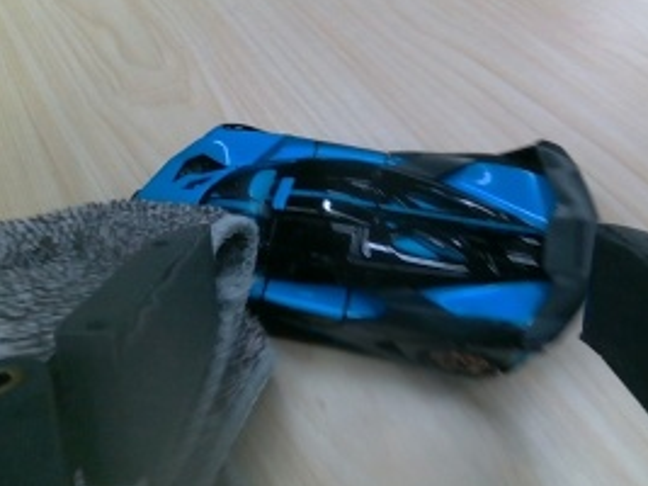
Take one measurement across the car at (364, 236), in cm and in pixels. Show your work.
Real span ~ 6.3 cm
Edge pixels: (358, 350), (369, 151)
Span in pixels = sqrt((369 - 358)**2 + (350 - 151)**2) = 199 px
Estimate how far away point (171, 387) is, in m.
0.07
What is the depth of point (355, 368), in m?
0.16
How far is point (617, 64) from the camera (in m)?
0.22
